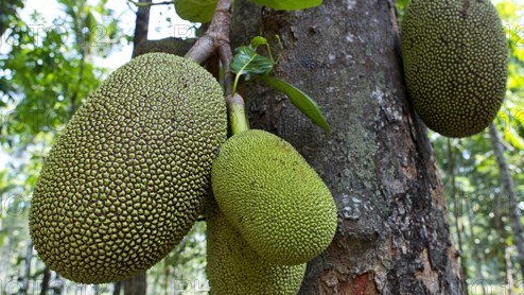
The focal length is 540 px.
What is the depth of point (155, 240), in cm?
70.2
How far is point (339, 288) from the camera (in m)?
0.750
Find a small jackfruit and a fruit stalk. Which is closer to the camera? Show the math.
Small jackfruit: at (129, 170), depth ≈ 68.4 cm
Fruit stalk: at (237, 114), depth ≈ 83.6 cm
Comparison: 68.4 < 83.6
Closer to the camera: small jackfruit
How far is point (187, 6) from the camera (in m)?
0.982
